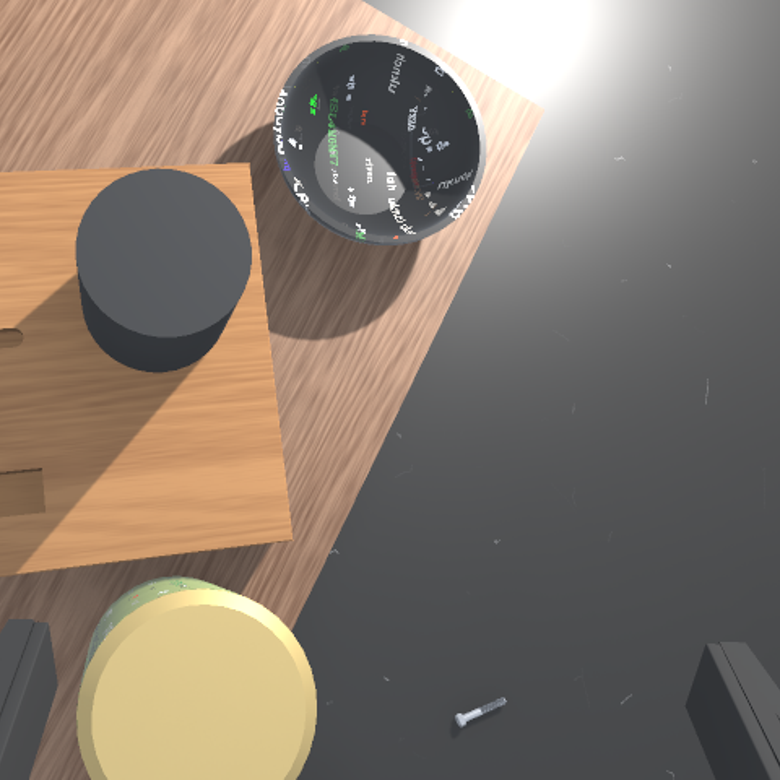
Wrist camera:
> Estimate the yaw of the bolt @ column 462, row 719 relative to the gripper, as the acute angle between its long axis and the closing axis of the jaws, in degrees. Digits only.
22
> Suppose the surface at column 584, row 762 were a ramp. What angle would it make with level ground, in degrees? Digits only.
0
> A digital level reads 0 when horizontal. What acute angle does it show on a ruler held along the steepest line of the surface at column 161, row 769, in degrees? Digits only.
0
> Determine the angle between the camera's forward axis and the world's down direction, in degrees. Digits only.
19
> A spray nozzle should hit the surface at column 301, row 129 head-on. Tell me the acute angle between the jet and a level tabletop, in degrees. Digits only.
40
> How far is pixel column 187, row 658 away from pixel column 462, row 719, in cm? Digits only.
17.6
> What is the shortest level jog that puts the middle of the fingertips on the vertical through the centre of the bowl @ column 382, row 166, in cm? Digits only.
19.4
